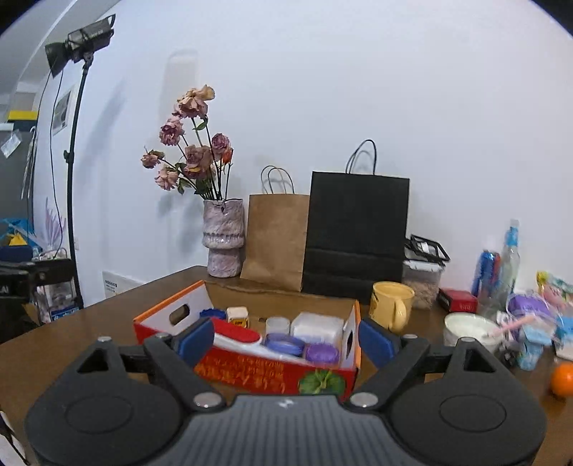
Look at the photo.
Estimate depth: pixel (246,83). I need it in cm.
about 75.8 centimeters

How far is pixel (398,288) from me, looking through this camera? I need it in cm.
about 56.9 centimeters

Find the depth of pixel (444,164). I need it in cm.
about 60.9 centimeters

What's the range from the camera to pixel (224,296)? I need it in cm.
about 55.2 centimeters

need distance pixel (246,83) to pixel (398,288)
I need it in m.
about 0.792 meters

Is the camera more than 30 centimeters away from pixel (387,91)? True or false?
true

